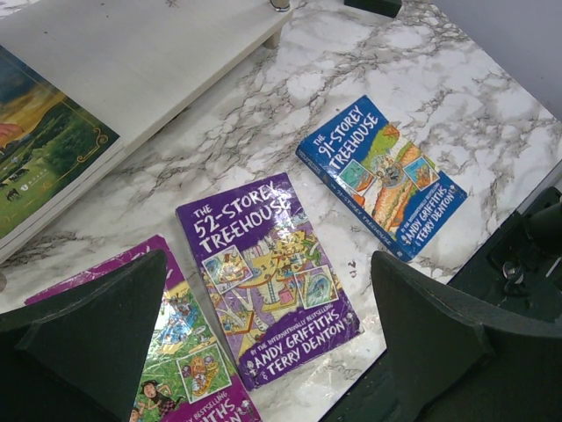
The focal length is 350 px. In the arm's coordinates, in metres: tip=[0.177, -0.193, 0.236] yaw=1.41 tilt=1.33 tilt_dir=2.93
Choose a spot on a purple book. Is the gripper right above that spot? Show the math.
Purple book: pixel (190, 381)
Where the gripper would land: (230, 325)
Gap right in the picture ≈ -0.032 m
Gap up in the picture ≈ -0.050 m
Picture right, in the arm's axes = (cos(yaw), sin(yaw)) = (cos(1.41), sin(1.41)) = (0.160, 0.987)
Picture up, in the arm's axes = (-sin(yaw), cos(yaw)) = (-0.987, 0.160)
Move = gap right × picture right + gap up × picture up = -0.032 × (0.160, 0.987) + (-0.050) × (-0.987, 0.160) = (0.044, -0.040) m
Target = tip + move = (0.177, -0.193) + (0.044, -0.040) = (0.221, -0.233) m
Length of the move = √(0.044² + (-0.040)²) = 0.059 m
Lined up (within 0.02 m)? 0.059 ≥ 0.02, so no
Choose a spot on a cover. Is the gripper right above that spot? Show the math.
Cover: pixel (51, 140)
Where the gripper would land: (230, 325)
Gap right in the picture ≈ -0.169 m
Gap up in the picture ≈ 0.137 m
Picture right, in the arm's axes = (cos(yaw), sin(yaw)) = (cos(1.41), sin(1.41)) = (0.160, 0.987)
Picture up, in the arm's axes = (-sin(yaw), cos(yaw)) = (-0.987, 0.160)
Move = gap right × picture right + gap up × picture up = -0.169 × (0.160, 0.987) + 0.137 × (-0.987, 0.160) = (-0.162, -0.145) m
Target = tip + move = (0.177, -0.193) + (-0.162, -0.145) = (0.015, -0.338) m
Length of the move = √((-0.162)² + (-0.145)²) = 0.217 m
Lined up (within 0.02 m)? 0.217 ≥ 0.02, so no
